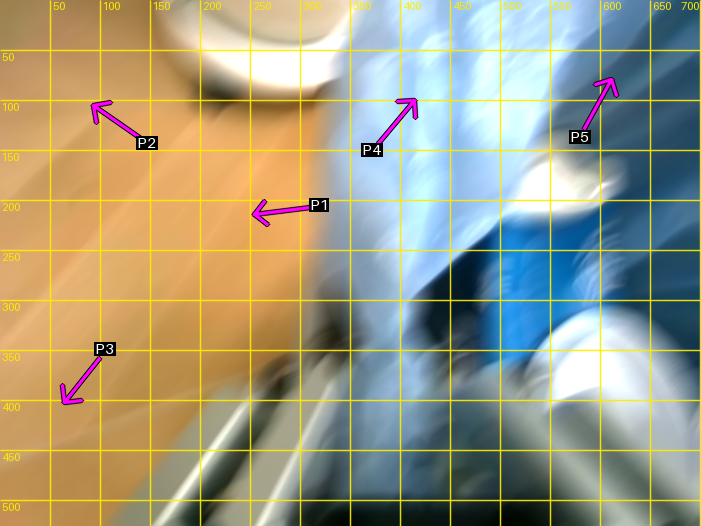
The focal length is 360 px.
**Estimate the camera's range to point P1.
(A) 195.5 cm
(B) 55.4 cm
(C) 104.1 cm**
(B) 55.4 cm

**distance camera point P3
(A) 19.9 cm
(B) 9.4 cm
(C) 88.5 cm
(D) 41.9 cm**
(D) 41.9 cm

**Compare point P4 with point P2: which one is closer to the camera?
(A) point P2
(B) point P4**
(B) point P4

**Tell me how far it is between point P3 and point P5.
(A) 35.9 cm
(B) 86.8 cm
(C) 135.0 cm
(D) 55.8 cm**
(D) 55.8 cm

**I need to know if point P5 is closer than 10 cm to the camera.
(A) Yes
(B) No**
(B) No

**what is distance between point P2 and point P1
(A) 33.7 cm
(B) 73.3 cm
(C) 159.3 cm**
(A) 33.7 cm

